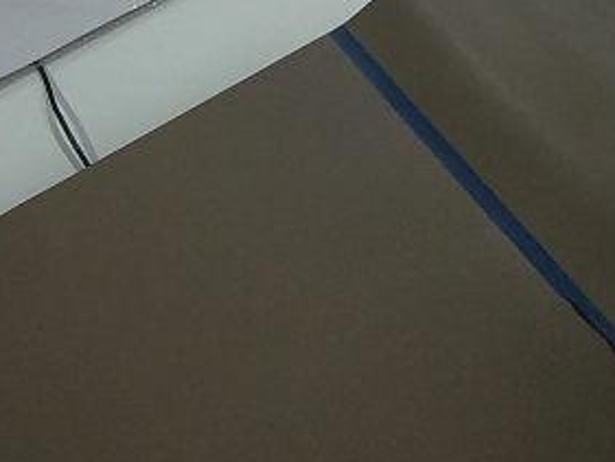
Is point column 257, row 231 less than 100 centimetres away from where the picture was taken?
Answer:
Yep.
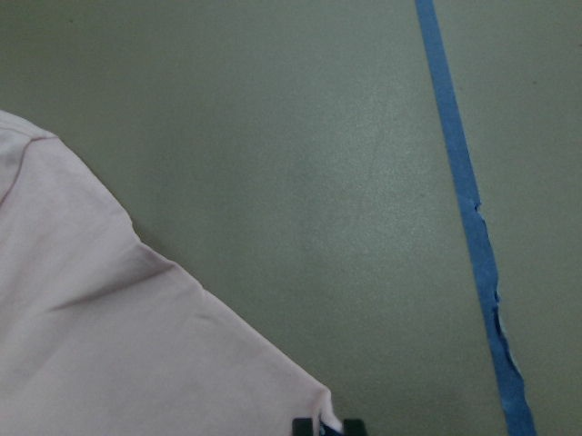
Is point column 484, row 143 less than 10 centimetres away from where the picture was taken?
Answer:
Nope.
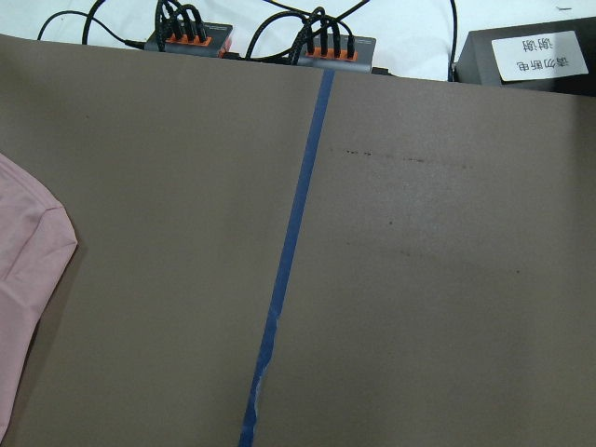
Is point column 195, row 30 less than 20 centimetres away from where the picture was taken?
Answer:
Nope.
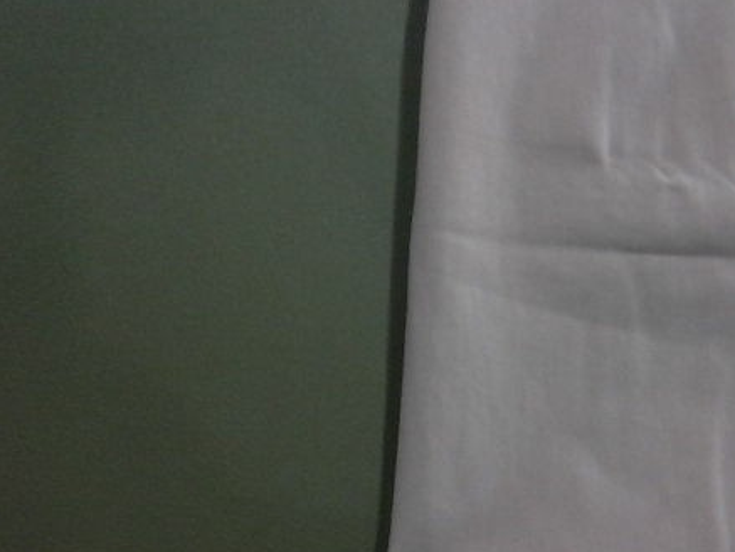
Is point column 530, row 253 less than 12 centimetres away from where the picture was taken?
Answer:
Nope.
